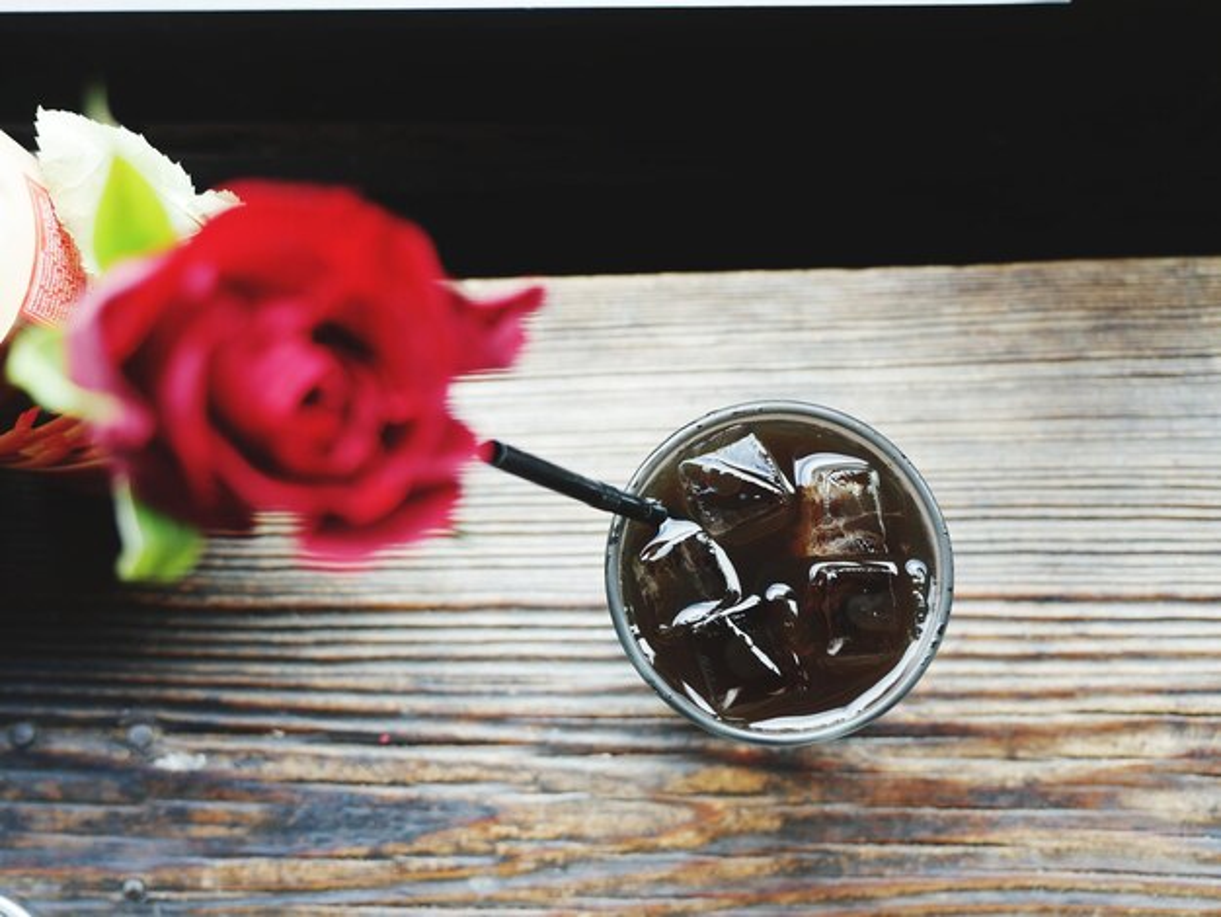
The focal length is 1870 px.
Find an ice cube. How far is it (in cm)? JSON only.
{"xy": [736, 488], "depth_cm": 43.1}
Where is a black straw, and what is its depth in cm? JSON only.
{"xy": [574, 484], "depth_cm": 39.0}
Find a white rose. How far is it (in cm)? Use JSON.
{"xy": [90, 172], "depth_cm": 38.4}
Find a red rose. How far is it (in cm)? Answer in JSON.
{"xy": [291, 371], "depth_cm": 29.6}
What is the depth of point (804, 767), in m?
0.448
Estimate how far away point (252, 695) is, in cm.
45.7
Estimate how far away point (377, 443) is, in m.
0.305
